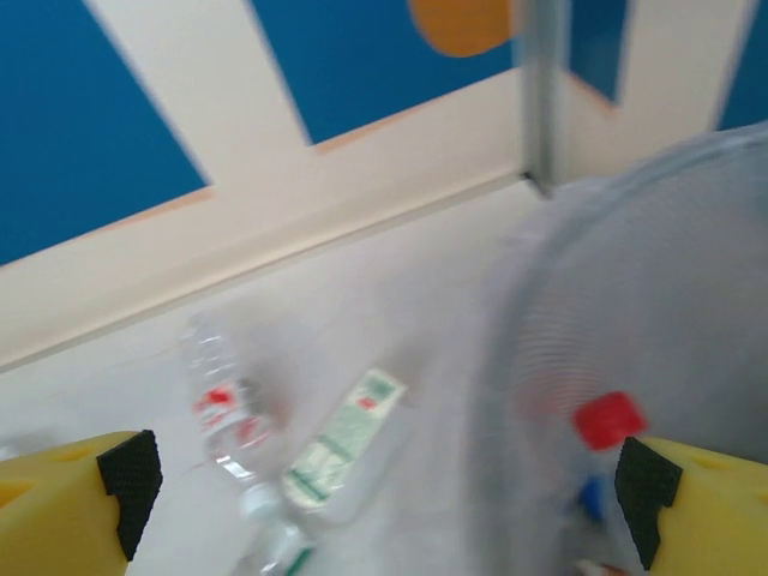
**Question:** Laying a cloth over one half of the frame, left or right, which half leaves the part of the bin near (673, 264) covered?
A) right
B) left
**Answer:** A

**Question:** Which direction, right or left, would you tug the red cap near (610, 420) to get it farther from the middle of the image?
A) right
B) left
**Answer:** A

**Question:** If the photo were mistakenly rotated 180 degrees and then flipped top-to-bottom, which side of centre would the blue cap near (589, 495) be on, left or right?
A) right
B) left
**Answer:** B

